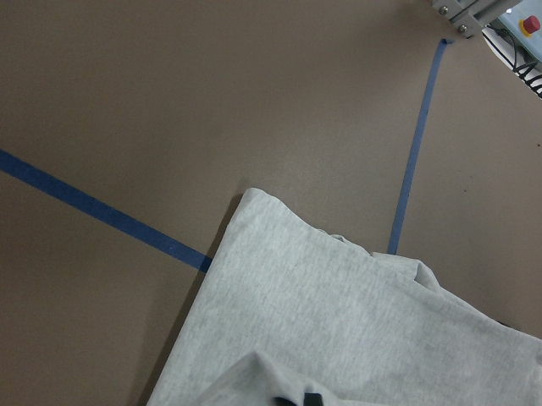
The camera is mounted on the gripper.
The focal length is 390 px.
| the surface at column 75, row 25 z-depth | 249mm |
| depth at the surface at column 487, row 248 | 390mm |
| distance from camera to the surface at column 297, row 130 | 312mm |
